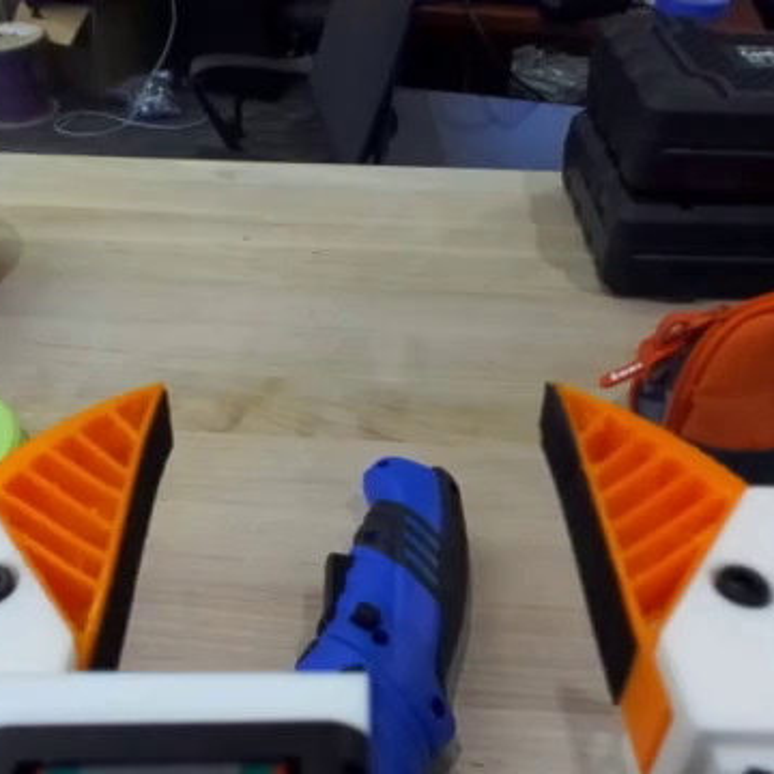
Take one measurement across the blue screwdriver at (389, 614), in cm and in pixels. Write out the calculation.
True size ≈ 5.3 cm
Opposite edges: (324, 608), (465, 622)
Apparent size = sqrt((465 - 324)^2 + (622 - 608)^2) = 142 px
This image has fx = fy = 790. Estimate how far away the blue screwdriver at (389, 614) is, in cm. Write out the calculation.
Distance = focal length * true size / apparent size = 790 * 5.3 / 142 = 29.5 cm
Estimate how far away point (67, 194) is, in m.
0.596
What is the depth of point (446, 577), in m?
0.298
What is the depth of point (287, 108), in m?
2.983
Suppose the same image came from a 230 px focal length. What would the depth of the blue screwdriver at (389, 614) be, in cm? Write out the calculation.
Distance = focal length * true size / apparent size = 230 * 5.3 / 142 = 8.6 cm
